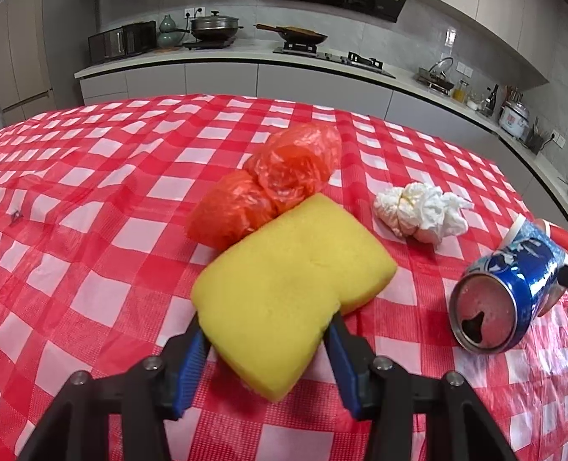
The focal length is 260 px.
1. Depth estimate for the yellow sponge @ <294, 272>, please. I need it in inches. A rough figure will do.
5 in
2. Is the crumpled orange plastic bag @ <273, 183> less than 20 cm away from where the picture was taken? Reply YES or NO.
YES
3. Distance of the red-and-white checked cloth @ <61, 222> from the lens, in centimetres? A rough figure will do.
15 cm
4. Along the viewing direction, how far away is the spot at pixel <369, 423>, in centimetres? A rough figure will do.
10 cm
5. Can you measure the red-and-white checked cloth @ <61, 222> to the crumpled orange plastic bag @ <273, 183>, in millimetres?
175 mm
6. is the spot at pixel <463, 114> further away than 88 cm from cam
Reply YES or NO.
YES
